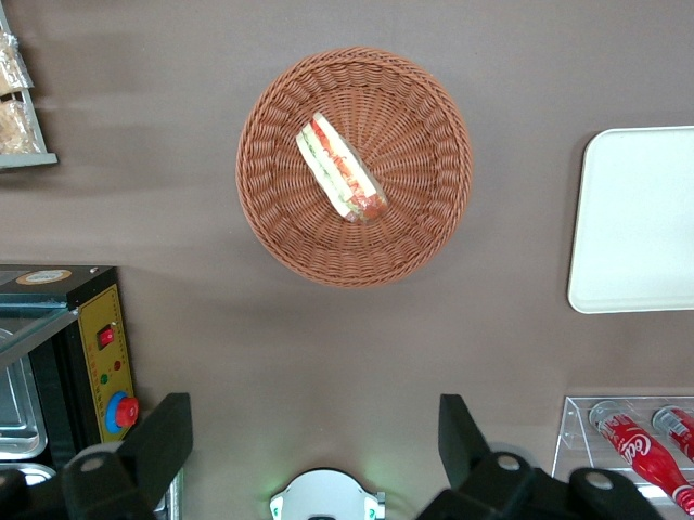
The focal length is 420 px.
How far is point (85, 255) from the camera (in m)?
0.608
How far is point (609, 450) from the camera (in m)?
0.703
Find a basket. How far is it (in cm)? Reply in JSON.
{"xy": [271, 217], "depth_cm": 56.2}
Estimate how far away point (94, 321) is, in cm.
55.2
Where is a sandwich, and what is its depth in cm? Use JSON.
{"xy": [341, 168], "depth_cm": 47.7}
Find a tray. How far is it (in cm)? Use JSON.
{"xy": [641, 217], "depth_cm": 59.5}
